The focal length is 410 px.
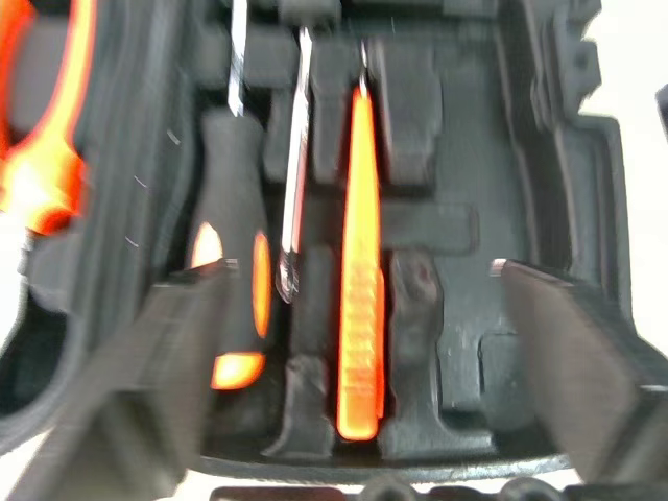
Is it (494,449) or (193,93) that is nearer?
(494,449)

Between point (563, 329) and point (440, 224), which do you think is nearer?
point (563, 329)

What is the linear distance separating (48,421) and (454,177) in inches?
5.61

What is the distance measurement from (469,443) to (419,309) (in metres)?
0.038

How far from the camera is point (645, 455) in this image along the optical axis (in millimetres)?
61

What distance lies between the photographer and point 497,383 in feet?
0.422

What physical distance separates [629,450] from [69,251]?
138 millimetres

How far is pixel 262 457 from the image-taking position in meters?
0.107

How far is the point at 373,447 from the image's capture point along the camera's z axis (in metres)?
0.111

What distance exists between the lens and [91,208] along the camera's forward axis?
0.119m

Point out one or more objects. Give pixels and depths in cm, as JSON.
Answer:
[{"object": "screwdriver handle", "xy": [232, 219], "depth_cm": 12.2}]

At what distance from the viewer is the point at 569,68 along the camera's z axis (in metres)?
0.130

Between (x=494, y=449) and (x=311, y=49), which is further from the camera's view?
(x=311, y=49)

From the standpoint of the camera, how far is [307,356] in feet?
0.391

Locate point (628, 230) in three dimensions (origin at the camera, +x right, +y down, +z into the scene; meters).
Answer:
(0.087, -0.006, 0.120)

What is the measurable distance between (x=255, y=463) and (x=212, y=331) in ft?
0.142

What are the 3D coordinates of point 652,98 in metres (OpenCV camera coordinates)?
(0.128, -0.061, 0.164)

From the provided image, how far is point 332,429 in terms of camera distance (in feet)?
0.366
